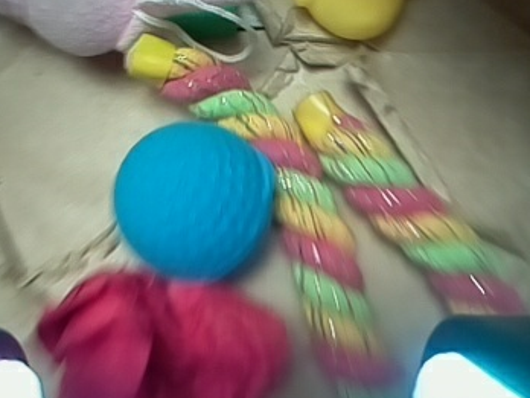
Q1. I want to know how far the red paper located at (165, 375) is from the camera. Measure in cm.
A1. The depth is 10.9 cm.

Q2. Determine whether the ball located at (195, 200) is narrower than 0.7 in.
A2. No.

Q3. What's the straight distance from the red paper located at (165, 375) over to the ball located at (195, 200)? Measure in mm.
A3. They're about 40 mm apart.

